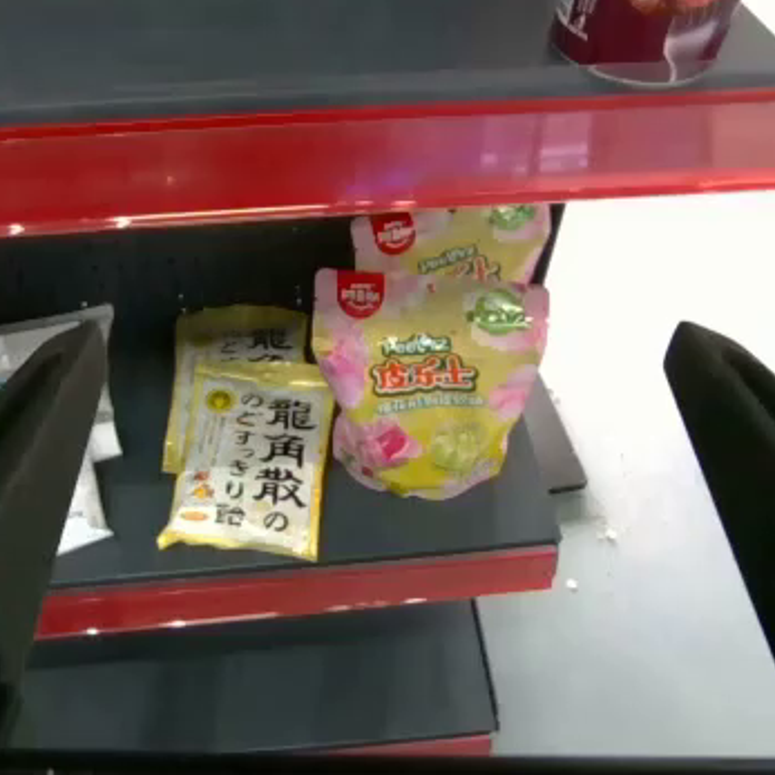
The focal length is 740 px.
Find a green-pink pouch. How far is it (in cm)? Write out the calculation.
Location: (438, 353)
Edge pixels: (328, 382), (535, 388)
Size in the image = √((535 − 328)² + (388 − 382)²) = 207 px
Physical size ≈ 15.6 cm
Depth = focal length × physical size / size in the image = 740 × 15.6 / 207 = 55.8 cm
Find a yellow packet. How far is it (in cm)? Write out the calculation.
Location: (257, 427)
Edge pixels: (187, 451), (322, 466)
Size in the image = √((322 − 187)² + (466 − 451)²) = 136 px
Physical size ≈ 11.7 cm
Depth = focal length × physical size / size in the image = 740 × 11.7 / 136 = 63.7 cm
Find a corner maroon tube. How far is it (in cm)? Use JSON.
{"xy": [646, 16], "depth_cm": 25.7}
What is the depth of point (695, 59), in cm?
26.9
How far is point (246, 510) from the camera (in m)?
0.605
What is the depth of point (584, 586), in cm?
108.6
